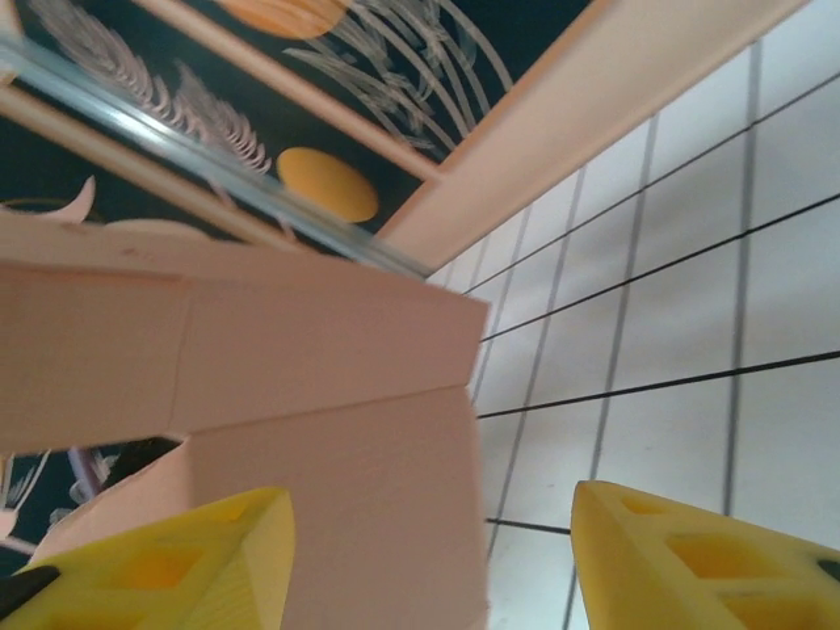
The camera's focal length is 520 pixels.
- box position in the image: column 328, row 394
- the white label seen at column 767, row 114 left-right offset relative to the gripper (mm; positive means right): No white label in this image.
